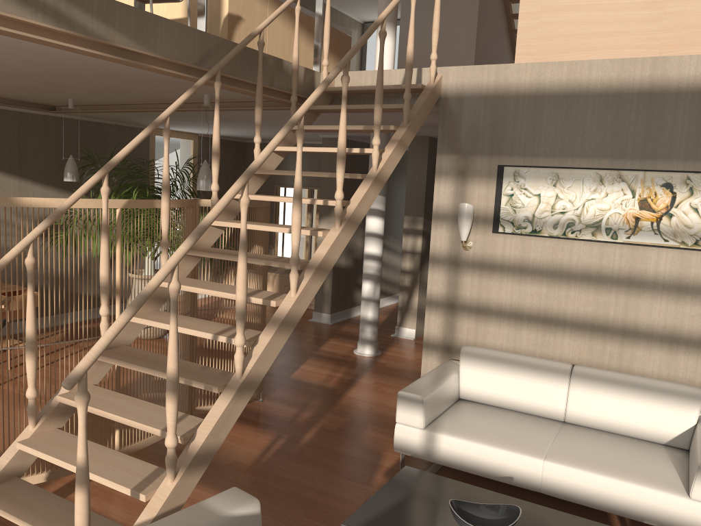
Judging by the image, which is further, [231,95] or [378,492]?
[231,95]

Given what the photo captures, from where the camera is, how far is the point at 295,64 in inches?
177

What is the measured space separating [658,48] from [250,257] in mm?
2982

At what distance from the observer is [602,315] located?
4112mm

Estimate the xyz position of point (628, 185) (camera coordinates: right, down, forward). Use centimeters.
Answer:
(181, -51, 395)

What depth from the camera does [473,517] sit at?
2752 mm

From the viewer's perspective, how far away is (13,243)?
6486 mm

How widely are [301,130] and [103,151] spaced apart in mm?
5148

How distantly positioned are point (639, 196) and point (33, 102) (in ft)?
19.3

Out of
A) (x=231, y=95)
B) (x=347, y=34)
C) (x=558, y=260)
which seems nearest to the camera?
(x=558, y=260)

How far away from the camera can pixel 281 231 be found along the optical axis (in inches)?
140

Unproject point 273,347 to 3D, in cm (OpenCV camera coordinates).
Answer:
(-38, 42, 300)

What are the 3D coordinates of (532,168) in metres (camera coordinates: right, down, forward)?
(1.27, -0.66, 4.24)

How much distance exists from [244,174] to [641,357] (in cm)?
292

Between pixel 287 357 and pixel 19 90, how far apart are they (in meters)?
3.53

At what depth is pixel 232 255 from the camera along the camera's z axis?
351 centimetres

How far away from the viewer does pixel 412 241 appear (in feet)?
23.6

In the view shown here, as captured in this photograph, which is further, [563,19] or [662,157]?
[563,19]

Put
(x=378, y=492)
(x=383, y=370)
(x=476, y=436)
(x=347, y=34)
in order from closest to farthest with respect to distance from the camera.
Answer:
(x=378, y=492), (x=476, y=436), (x=383, y=370), (x=347, y=34)

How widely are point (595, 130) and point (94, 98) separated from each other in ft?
14.8

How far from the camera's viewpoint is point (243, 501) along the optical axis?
7.60 ft

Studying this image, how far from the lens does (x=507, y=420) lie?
12.4ft

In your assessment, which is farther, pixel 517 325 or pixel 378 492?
pixel 517 325
